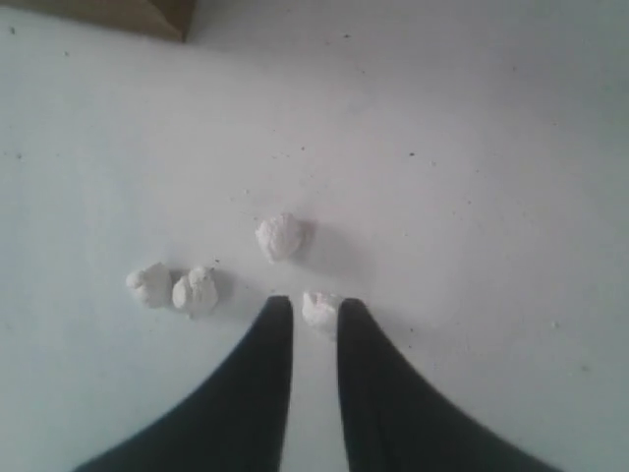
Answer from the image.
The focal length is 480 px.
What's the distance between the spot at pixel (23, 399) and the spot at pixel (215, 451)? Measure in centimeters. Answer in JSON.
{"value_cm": 20.7}
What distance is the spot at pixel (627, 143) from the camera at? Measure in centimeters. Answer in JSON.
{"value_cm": 20.2}
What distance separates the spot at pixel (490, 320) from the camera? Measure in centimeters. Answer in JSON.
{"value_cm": 20.2}
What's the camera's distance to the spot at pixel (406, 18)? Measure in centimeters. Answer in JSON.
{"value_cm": 21.5}
